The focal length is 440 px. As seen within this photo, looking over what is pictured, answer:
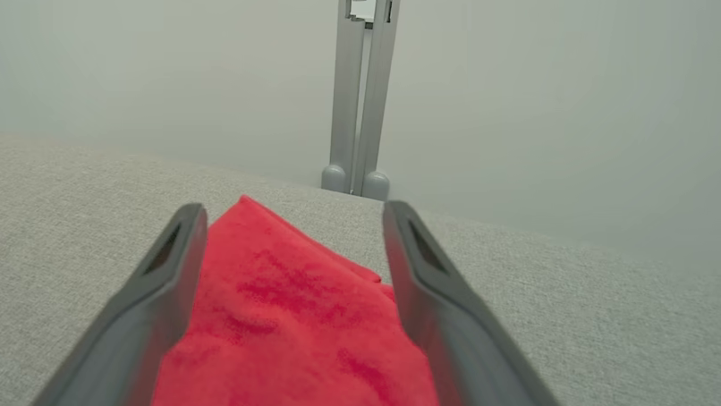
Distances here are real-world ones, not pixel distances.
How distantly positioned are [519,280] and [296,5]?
0.463m

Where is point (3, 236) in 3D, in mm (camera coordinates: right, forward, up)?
(-269, 293, -27)

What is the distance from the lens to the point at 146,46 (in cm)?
67.1

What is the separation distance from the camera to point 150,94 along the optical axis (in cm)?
71.5

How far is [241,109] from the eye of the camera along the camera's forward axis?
27.29 inches

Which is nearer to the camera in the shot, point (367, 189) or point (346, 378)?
point (346, 378)

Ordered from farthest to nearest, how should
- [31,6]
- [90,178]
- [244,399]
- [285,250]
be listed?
[31,6] → [90,178] → [285,250] → [244,399]

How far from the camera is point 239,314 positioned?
0.126 meters

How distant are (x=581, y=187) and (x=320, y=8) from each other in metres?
0.422

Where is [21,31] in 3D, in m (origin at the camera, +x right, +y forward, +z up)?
(-0.626, 0.707, 0.320)

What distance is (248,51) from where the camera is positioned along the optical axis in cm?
64.1

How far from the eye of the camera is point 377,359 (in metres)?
0.129

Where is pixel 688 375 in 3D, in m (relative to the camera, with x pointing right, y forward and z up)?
(0.178, 0.278, -0.094)

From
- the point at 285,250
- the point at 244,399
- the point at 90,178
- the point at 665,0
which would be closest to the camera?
the point at 244,399

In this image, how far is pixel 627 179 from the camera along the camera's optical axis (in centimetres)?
62.5

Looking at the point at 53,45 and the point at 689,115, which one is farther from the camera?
the point at 53,45

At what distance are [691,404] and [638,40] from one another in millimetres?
426

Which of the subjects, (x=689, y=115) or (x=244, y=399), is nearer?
(x=244, y=399)

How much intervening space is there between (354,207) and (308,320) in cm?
26.9

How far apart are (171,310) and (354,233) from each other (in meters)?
0.275

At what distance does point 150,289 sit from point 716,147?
68.2 centimetres

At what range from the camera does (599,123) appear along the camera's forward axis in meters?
0.598

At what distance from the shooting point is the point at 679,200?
626 mm
